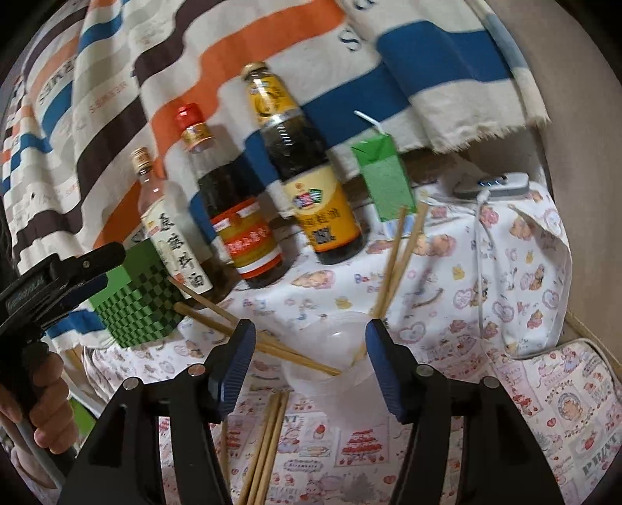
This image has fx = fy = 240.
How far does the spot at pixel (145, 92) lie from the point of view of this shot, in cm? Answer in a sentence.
I'd estimate 22.1 cm.
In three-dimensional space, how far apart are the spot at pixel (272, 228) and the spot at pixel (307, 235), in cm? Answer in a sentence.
The distance is about 11.9 cm.
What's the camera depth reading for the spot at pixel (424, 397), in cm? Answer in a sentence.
The spot at pixel (424, 397) sits about 6.1 cm away.
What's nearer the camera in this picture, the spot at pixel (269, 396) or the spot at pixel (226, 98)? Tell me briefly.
the spot at pixel (226, 98)
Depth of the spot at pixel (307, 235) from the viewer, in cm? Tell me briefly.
25.7 cm from the camera.
